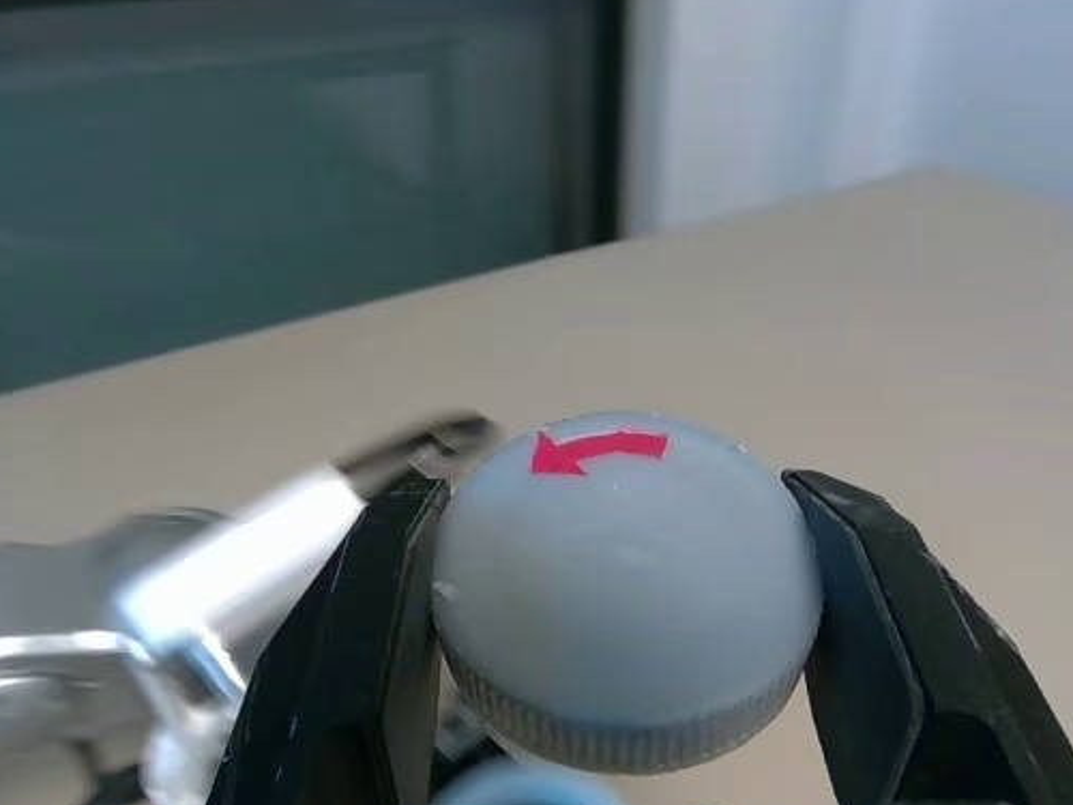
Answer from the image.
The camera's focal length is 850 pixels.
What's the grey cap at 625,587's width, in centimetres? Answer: 4.9 cm
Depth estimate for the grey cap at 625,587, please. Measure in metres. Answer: 0.103 m
